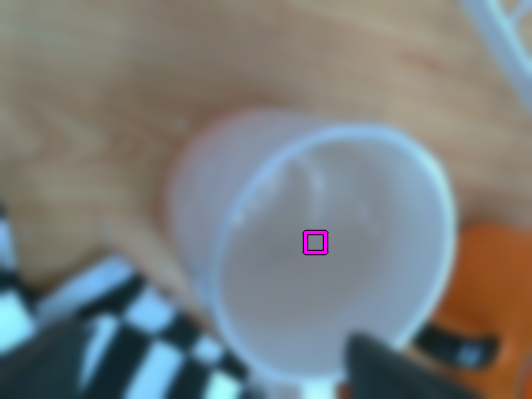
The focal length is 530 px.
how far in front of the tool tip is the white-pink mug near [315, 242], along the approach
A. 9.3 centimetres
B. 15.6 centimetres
A.

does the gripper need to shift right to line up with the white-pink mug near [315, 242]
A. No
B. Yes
B.

